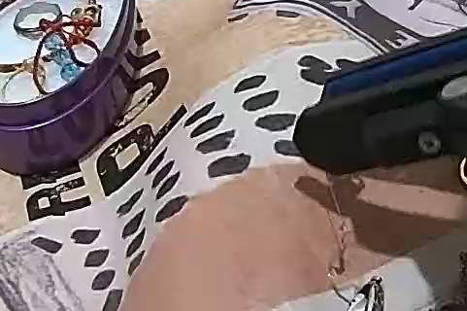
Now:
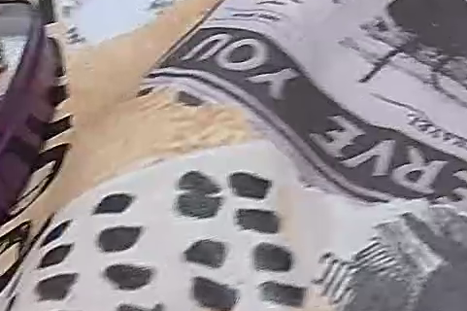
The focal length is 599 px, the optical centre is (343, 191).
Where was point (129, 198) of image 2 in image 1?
[262, 77]
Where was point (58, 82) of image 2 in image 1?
[140, 26]
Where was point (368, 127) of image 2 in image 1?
[423, 37]
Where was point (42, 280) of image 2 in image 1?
[200, 142]
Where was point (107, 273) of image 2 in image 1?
[259, 124]
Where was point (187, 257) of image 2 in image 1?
hidden
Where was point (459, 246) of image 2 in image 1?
out of view
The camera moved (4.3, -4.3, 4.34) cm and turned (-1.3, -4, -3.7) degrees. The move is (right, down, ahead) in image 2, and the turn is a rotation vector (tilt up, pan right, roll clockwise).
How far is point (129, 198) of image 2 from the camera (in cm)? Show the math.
Match in image 1: (262, 77)
Lens distortion: too large to triangulate
Estimated depth ≈ 14.3 cm
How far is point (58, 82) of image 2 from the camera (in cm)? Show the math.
Match in image 1: (140, 26)
Lens distortion: too large to triangulate
Estimated depth ≈ 21.7 cm
